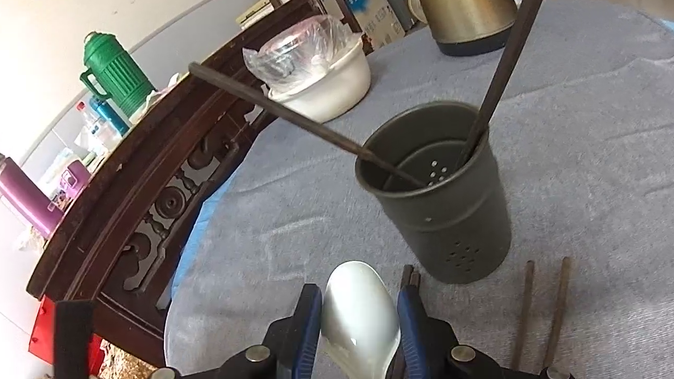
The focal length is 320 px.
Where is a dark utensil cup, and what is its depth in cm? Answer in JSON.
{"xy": [453, 223], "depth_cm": 16.8}
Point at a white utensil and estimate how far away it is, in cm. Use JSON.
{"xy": [360, 324], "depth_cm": 11.8}
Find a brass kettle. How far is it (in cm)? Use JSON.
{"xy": [470, 16], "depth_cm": 38.0}
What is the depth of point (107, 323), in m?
0.378
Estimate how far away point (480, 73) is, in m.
0.382
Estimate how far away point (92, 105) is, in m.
0.808
